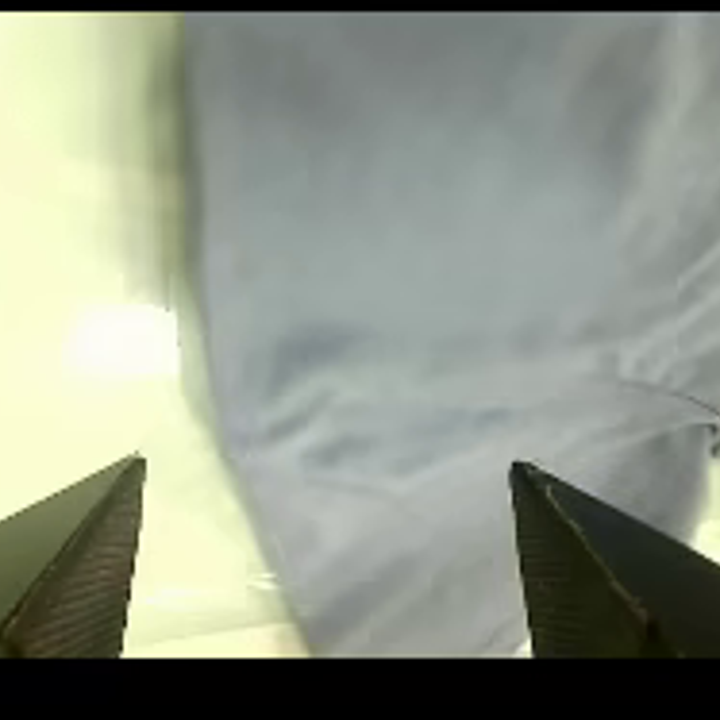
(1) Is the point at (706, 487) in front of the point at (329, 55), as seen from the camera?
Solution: No
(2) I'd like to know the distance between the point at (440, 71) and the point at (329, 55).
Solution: 2.8 centimetres
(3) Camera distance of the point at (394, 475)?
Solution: 26.8 centimetres
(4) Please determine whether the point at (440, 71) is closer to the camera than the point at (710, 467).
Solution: Yes
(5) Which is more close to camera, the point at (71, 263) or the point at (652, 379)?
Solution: The point at (71, 263)
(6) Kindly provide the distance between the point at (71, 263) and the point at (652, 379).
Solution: 21.4 centimetres
